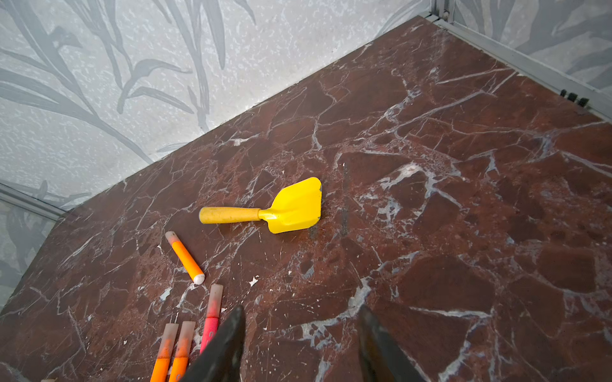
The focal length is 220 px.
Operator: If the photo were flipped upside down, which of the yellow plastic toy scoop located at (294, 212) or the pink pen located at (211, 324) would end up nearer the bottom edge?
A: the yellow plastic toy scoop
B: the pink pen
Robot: A
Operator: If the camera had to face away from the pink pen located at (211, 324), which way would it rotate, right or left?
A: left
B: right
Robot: B
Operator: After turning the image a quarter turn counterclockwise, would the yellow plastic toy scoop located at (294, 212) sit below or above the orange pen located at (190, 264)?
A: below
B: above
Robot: B
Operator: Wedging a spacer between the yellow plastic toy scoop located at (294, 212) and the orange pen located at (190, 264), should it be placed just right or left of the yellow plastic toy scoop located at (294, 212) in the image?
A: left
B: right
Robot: A
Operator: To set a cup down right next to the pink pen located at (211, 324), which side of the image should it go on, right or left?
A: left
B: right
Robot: A
